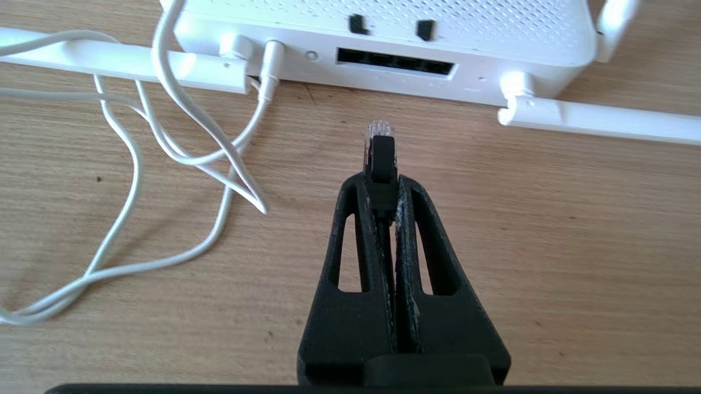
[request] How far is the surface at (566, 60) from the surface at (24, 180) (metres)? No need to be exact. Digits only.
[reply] 0.25
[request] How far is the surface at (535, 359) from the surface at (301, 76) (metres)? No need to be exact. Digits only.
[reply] 0.17
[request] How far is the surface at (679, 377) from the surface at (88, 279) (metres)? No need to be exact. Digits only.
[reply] 0.24
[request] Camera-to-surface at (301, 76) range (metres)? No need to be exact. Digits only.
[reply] 0.18
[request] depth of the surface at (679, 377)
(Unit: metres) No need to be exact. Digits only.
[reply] 0.15
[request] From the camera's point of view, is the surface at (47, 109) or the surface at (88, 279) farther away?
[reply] surface at (47, 109)
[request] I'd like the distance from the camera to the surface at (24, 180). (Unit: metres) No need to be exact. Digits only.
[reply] 0.15
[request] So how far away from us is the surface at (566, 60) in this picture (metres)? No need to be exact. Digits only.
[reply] 0.16
